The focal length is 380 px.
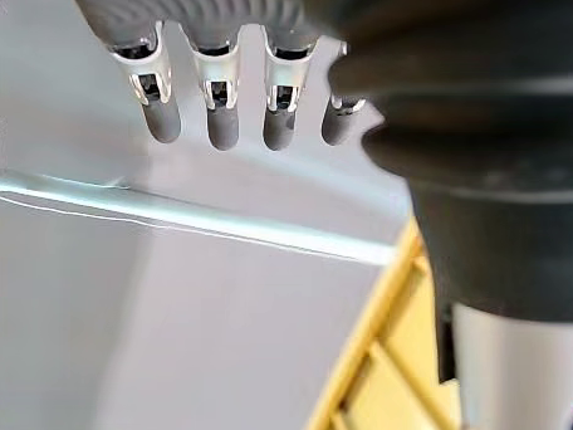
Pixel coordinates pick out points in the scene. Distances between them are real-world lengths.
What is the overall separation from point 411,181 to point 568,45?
0.026 meters

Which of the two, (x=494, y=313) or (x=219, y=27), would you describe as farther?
(x=219, y=27)

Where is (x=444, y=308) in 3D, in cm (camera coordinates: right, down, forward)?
(2.7, 1.6, 6.7)

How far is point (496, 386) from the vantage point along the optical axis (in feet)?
0.210

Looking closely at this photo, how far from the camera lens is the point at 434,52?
0.053 meters

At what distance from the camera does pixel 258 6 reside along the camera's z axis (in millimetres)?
82

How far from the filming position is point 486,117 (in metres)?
0.052

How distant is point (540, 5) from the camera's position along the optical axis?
4.5 centimetres

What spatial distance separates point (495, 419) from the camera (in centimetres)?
6.6

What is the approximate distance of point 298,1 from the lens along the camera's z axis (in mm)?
74

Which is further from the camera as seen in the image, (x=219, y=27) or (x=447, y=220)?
(x=219, y=27)

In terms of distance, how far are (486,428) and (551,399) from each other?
0.044 ft

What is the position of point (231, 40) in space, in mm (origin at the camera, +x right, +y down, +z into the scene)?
(-17, -53, 114)

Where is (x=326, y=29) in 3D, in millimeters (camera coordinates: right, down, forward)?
(7, -34, 70)

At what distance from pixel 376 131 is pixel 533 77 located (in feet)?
0.092

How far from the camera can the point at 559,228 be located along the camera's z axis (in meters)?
0.053

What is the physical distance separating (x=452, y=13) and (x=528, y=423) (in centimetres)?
6.2

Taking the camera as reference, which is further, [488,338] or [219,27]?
[219,27]

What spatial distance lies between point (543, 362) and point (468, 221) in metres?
0.023

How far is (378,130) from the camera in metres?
0.073

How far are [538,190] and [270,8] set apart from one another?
62mm
